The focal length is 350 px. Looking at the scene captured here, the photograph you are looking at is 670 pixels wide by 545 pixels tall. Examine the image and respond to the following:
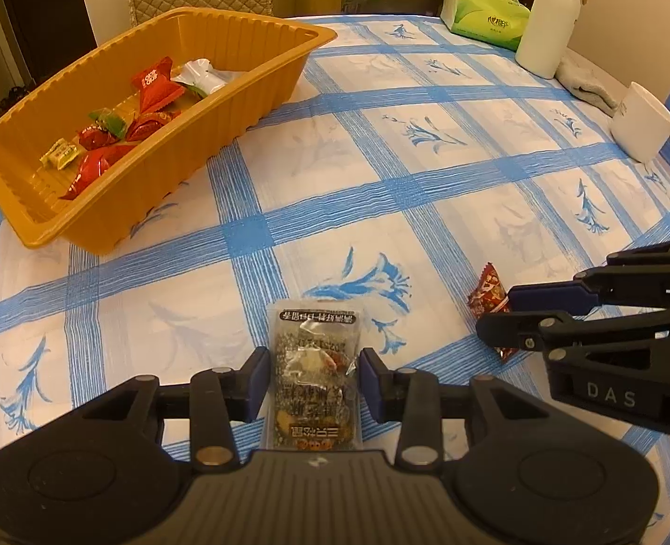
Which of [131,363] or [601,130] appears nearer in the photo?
[131,363]

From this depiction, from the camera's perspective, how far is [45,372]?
150 mm

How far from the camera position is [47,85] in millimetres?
203

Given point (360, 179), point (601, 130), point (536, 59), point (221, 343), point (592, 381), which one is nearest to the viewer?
point (592, 381)

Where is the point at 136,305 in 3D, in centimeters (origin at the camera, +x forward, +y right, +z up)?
(17.9, -11.4, -1.9)

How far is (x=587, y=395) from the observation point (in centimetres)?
9.3

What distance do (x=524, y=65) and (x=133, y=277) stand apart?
0.550 meters

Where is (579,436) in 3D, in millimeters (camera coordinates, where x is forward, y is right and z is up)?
(56, 54, -36)

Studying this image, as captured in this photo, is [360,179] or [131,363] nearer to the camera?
[131,363]

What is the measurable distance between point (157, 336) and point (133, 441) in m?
0.127

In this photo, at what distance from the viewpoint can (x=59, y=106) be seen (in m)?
0.223

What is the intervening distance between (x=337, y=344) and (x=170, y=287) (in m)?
0.104

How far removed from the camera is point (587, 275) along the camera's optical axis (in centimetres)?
14.6

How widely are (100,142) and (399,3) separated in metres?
1.357

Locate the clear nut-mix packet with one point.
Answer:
(313, 376)

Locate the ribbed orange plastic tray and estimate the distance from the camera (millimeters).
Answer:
[251,108], 237 millimeters

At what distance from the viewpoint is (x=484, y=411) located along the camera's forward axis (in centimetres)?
7.5

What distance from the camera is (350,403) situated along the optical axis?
142mm

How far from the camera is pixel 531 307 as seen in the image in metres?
0.173
